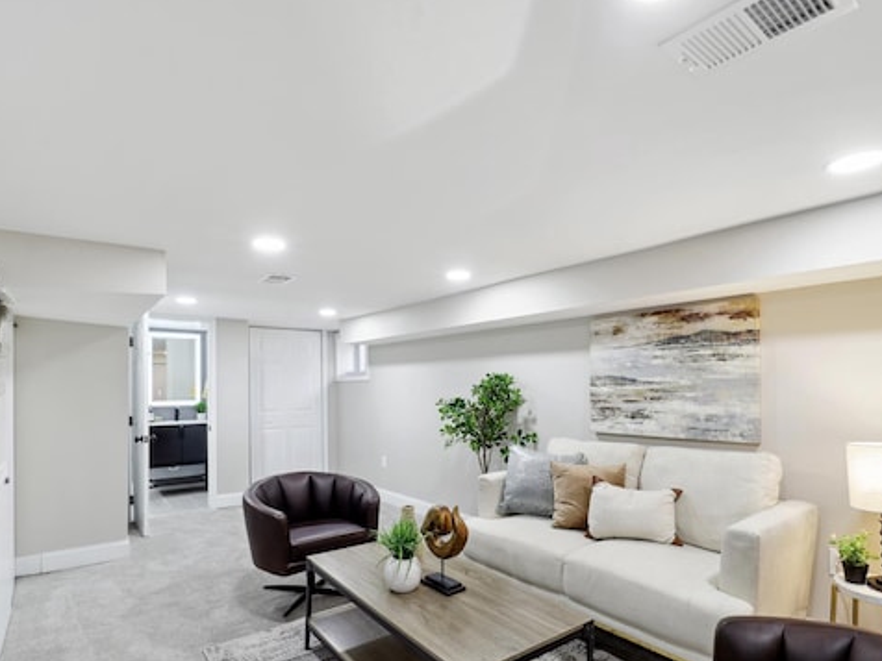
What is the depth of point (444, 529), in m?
2.40
